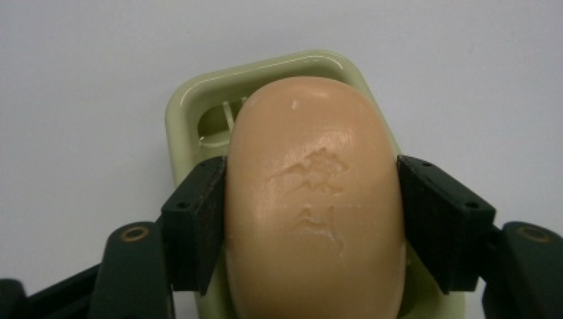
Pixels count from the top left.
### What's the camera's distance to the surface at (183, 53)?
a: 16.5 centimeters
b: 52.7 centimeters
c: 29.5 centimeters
a: 16.5 centimeters

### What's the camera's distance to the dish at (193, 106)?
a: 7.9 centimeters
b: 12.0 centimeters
b: 12.0 centimeters

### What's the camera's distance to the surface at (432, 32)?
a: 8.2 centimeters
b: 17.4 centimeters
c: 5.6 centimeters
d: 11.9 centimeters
b: 17.4 centimeters

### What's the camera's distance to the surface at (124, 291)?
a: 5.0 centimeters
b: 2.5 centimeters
a: 5.0 centimeters

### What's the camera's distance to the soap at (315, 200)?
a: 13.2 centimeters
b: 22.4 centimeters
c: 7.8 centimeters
c: 7.8 centimeters

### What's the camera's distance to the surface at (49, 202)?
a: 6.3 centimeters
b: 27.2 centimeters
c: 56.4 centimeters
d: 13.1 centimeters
d: 13.1 centimeters

